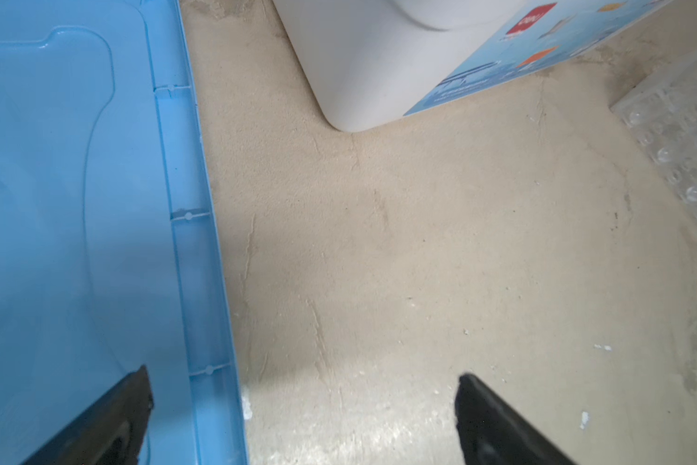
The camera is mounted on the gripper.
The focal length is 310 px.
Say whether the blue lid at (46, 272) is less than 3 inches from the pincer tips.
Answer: nope
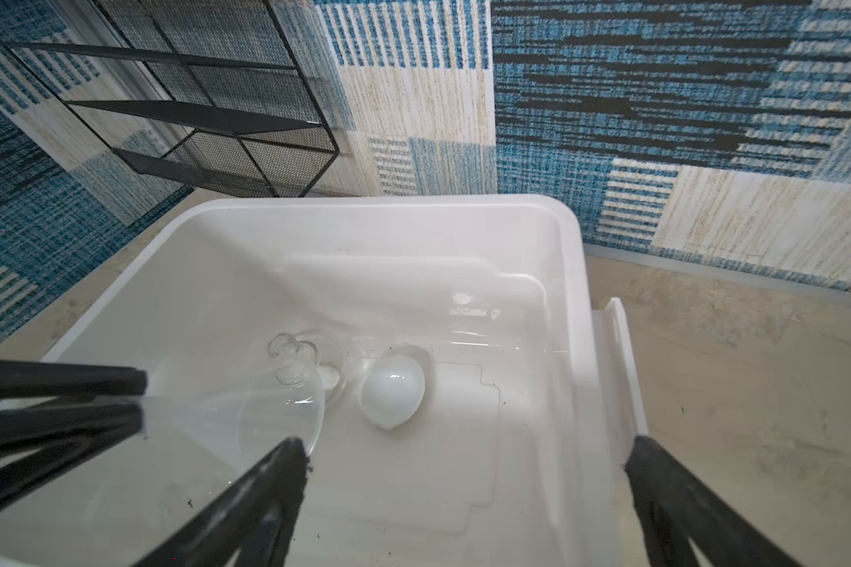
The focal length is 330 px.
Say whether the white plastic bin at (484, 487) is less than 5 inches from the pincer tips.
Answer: nope
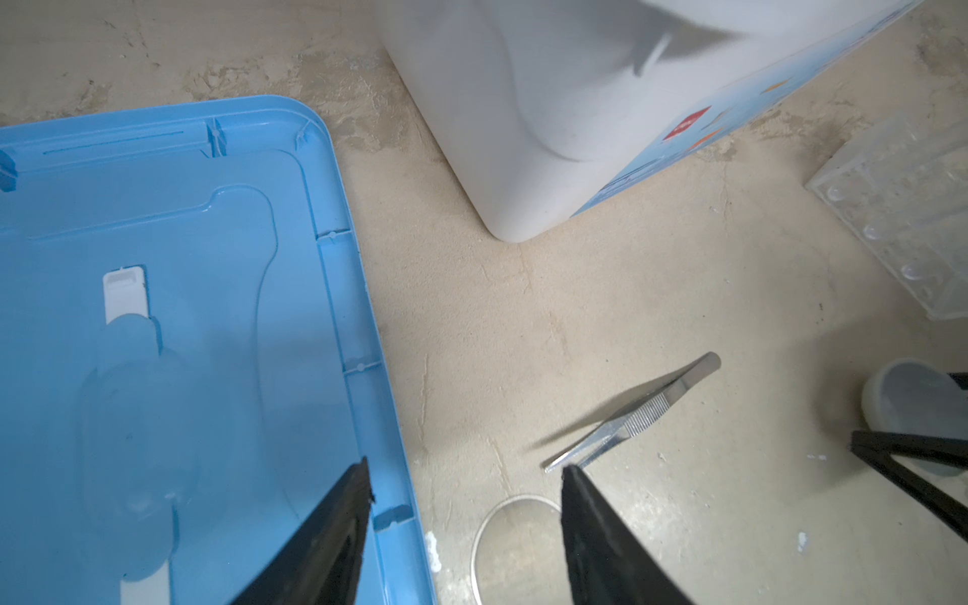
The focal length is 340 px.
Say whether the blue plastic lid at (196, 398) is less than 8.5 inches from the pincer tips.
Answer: yep
